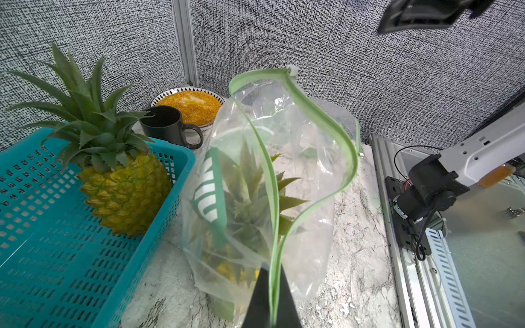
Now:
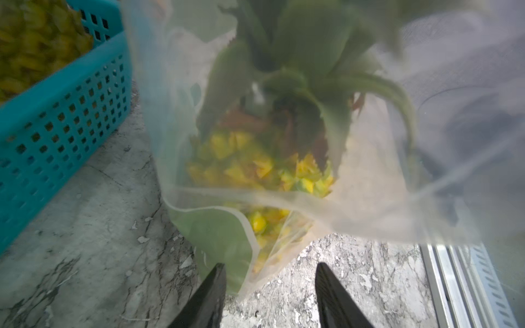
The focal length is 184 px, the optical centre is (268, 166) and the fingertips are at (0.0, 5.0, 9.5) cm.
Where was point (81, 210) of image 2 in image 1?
[162, 269]
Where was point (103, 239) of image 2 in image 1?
[176, 286]
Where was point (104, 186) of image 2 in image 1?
[173, 252]
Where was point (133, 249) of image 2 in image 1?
[192, 291]
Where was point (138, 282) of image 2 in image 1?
[197, 312]
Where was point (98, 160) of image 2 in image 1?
[168, 235]
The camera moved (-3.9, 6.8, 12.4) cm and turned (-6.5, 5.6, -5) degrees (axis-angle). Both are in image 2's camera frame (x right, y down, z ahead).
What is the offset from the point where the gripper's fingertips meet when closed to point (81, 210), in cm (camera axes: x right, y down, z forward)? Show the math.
In image 1: (162, 269)
Lens distortion: small
Without the rotation = (162, 269) rotated by (6.5, -5.6, 5) degrees = (135, 238)
Disparity in x = 135 − 81 = 54 px
Pixels from centre = 135 − 268 = -133 px
Depth = (focal length × move right − pixels from centre × move ahead) ÷ disparity = (184 × (-3.9) − (-133) × 12.4) ÷ 54 = (-717.6 − (-1649.2)) ÷ 54 = 931.6 ÷ 54 = 17.3 cm
Right of the camera ≈ -17.8 cm
Down from the camera ≈ 3.9 cm
Offset = (right, down, depth) − fingertips = (-17.8, 3.9, 17.3) − (0.0, 5.0, 9.5) = (-17.8, -1.1, 7.8) cm
Between the fingers? no
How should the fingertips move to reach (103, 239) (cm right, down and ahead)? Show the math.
In image 1: (176, 286)
Lens distortion: small
Without the rotation = (176, 286) rotated by (6.5, -5.6, 5) degrees = (150, 255)
Disparity in x = 150 − 103 = 47 px
Pixels from centre = 150 − 268 = -118 px
Depth = (focal length × move right − pixels from centre × move ahead) ÷ disparity = (184 × (-3.9) − (-118) × 12.4) ÷ 47 = (-717.6 − (-1463.2)) ÷ 47 = 745.6 ÷ 47 = 15.9 cm
Right of the camera ≈ -14.4 cm
Down from the camera ≈ 5.9 cm
Offset = (right, down, depth) − fingertips = (-14.4, 5.9, 15.9) − (0.0, 5.0, 9.5) = (-14.4, 0.9, 6.4) cm
Between the fingers? no
